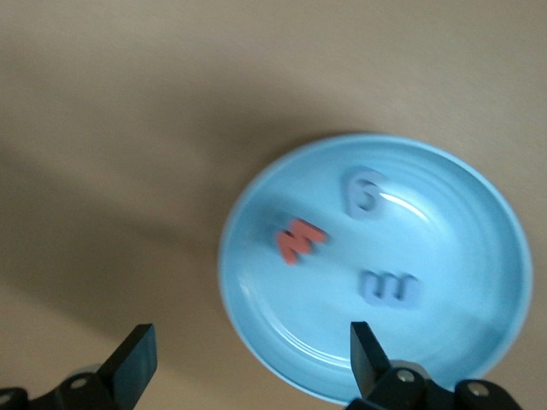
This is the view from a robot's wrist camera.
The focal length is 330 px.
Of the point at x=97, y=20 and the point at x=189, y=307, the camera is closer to the point at x=97, y=20.
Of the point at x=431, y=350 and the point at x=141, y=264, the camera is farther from the point at x=141, y=264.
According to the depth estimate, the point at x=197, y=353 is 289mm from the camera.
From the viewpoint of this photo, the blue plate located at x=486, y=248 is 213mm away.
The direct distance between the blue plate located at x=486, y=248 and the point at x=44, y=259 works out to 354mm.
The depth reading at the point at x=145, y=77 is 235mm.
